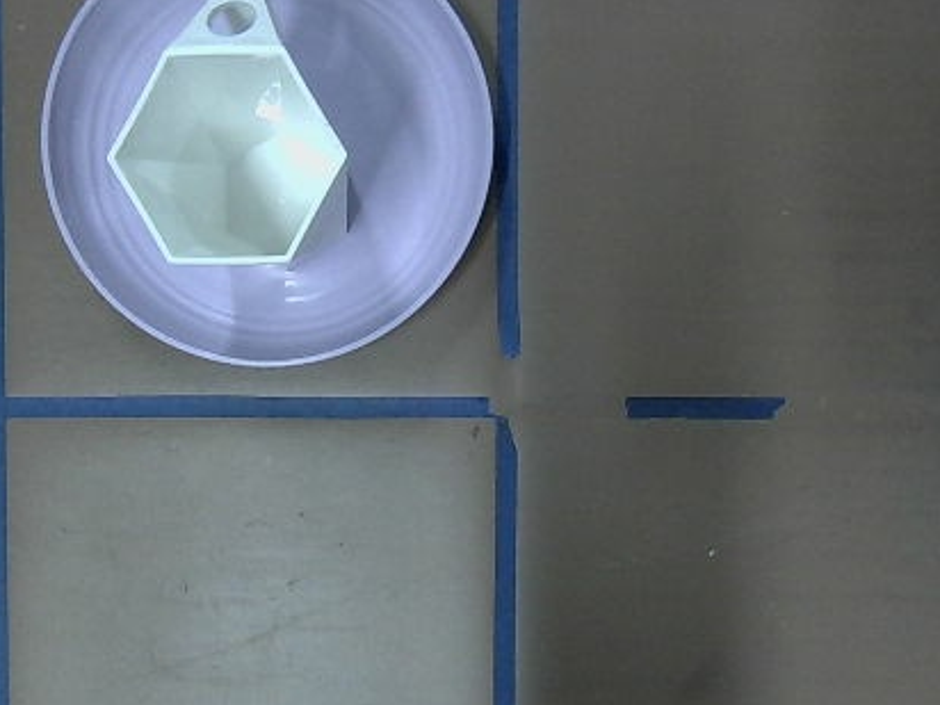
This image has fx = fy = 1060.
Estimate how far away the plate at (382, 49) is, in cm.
47.2
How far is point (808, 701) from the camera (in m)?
0.502
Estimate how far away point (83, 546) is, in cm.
49.9
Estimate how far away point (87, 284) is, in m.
0.495
